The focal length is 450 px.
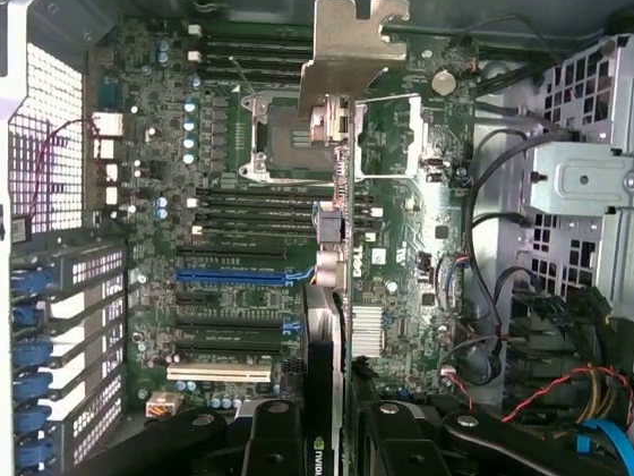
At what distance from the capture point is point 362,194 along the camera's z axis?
0.373 metres

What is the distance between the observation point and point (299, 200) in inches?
14.58

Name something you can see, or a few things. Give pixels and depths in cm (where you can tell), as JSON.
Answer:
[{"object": "gpu", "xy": [335, 289]}, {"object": "motherboard", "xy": [160, 142], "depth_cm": 36.2}]

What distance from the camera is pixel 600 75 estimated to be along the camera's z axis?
315mm

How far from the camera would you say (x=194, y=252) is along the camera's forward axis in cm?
36.7

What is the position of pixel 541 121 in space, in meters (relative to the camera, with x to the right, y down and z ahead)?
(0.190, -0.098, 0.379)

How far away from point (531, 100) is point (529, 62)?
0.032m

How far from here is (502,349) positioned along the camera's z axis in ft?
1.213

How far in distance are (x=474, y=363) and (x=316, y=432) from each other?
0.982ft

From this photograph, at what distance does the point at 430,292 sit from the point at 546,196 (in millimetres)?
126

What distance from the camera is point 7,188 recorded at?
214 mm

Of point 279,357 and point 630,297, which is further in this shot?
point 279,357

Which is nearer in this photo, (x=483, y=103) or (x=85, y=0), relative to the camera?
(x=85, y=0)

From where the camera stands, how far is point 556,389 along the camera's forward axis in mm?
319

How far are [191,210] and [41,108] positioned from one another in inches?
5.24

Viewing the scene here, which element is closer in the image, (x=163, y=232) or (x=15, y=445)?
(x=15, y=445)

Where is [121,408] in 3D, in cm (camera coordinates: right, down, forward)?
(-16.4, 14.3, 36.7)

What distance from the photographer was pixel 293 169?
1.208ft
